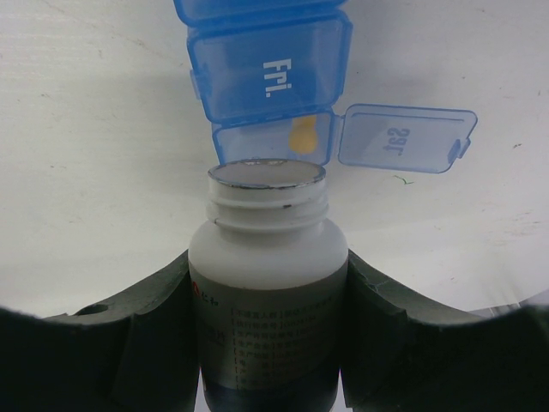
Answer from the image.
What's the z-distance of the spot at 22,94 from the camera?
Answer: 10.1 cm
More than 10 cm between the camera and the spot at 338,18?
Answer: nope
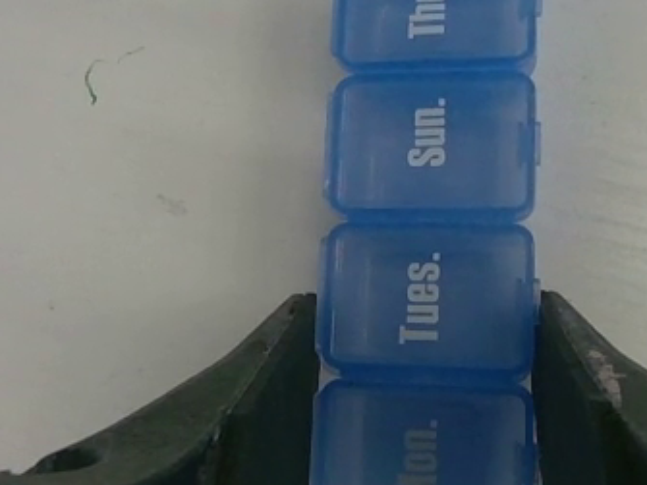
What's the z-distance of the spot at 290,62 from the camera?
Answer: 17.4 cm
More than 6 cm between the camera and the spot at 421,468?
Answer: yep
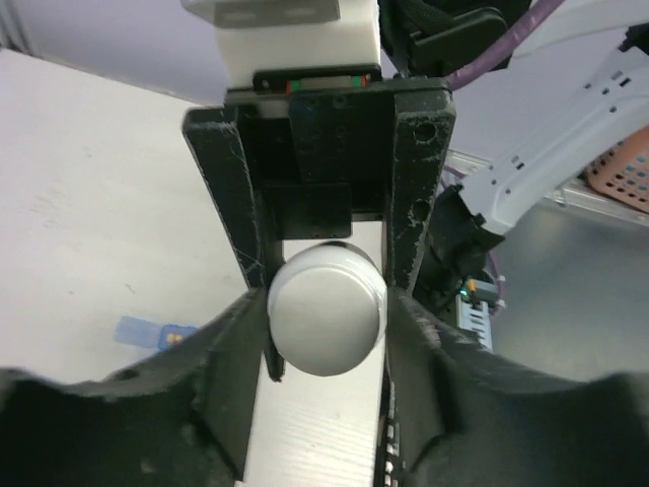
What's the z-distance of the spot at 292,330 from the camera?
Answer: 14.2 cm
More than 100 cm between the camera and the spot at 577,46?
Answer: nope
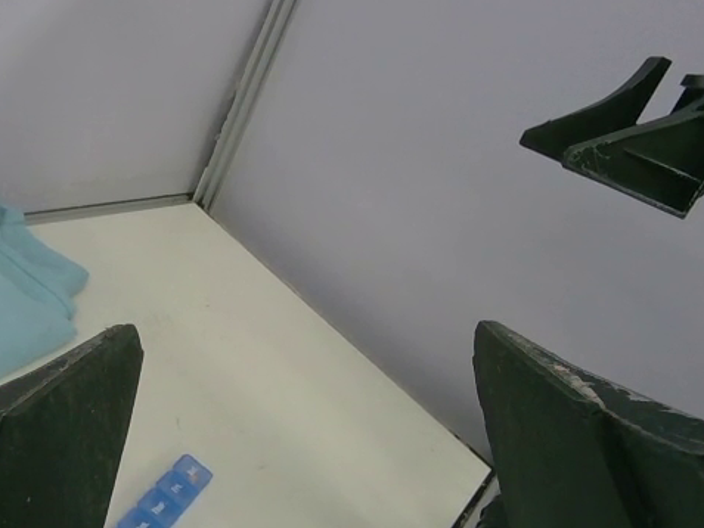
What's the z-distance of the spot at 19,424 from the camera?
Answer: 8.4 cm
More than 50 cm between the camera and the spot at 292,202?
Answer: yep
